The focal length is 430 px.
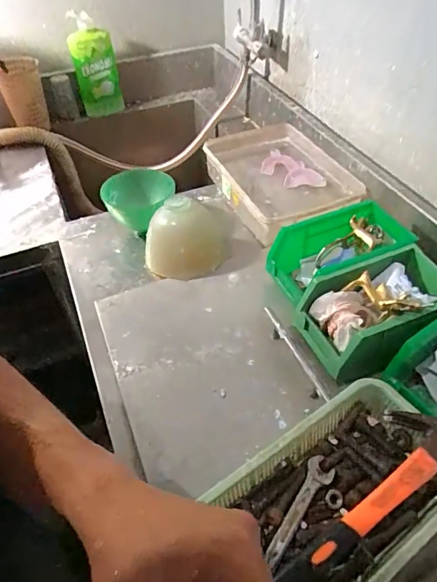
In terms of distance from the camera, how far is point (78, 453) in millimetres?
270

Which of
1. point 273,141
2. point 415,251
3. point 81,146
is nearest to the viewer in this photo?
point 415,251

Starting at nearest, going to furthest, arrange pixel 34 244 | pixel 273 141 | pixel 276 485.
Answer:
pixel 276 485 < pixel 34 244 < pixel 273 141

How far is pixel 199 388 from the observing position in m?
0.521

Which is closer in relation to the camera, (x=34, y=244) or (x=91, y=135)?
(x=34, y=244)

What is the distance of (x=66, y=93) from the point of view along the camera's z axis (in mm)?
1041

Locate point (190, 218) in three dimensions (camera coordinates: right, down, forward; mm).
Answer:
(-41, -106, 631)

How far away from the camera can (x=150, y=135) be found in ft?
3.641

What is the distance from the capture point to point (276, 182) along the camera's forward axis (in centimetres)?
79.0

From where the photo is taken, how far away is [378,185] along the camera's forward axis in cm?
68.0

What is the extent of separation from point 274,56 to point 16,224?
60.1 centimetres

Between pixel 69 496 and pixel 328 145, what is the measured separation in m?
0.685

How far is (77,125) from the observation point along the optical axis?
1.091m

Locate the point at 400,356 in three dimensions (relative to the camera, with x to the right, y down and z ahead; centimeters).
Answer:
(19.3, 7.0, 46.0)

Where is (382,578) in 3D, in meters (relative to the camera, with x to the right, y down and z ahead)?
(0.127, 0.224, 0.337)

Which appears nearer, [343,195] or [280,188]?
[343,195]

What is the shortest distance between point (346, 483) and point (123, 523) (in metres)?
0.257

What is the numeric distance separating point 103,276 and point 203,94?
0.687 metres

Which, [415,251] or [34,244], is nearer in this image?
[415,251]

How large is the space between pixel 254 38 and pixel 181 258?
1.702 ft

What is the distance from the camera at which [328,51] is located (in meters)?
0.735

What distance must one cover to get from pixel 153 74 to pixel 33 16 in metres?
0.323

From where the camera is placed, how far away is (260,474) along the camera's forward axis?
41.8 centimetres
